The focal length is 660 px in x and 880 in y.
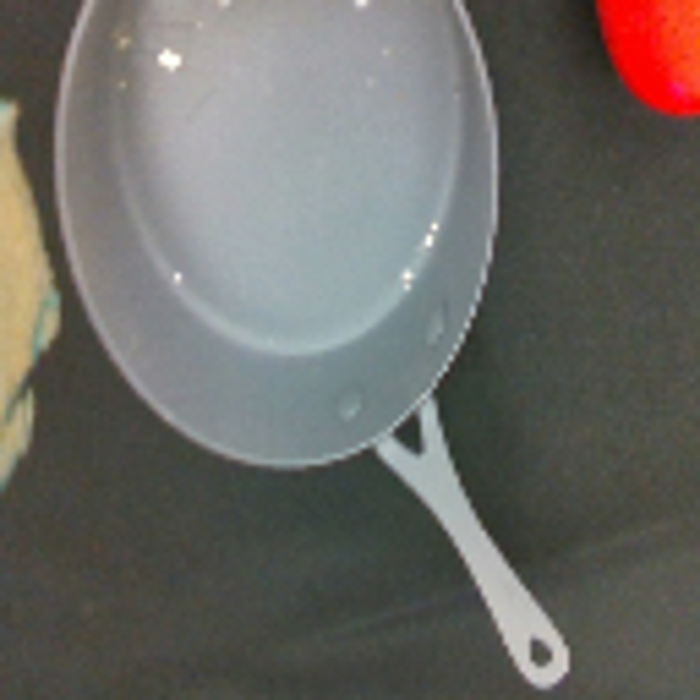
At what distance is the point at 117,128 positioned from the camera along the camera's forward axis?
0.198 meters

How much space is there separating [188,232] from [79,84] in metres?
0.049

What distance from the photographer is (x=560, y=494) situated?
9.99 inches

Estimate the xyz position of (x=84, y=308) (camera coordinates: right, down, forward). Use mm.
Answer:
(-88, -12, 223)

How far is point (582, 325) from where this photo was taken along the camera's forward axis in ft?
0.745

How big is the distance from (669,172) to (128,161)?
0.165 metres

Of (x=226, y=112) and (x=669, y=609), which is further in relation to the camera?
(x=669, y=609)

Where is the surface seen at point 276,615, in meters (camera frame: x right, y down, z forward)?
(-0.030, 0.080, 0.276)

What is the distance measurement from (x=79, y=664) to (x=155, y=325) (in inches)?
5.70

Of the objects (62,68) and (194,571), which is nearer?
(62,68)

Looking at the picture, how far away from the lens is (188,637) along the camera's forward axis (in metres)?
0.281

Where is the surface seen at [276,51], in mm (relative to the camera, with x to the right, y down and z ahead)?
(-21, -66, 193)

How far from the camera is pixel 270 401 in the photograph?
213 mm

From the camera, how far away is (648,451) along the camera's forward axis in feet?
0.807

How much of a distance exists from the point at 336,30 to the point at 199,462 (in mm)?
125

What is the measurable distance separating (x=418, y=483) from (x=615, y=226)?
0.088 metres

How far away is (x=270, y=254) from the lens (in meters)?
0.215

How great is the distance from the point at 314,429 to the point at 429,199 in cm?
6.5

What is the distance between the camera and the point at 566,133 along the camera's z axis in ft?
0.665

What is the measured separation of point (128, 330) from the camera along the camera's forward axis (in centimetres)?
19.5
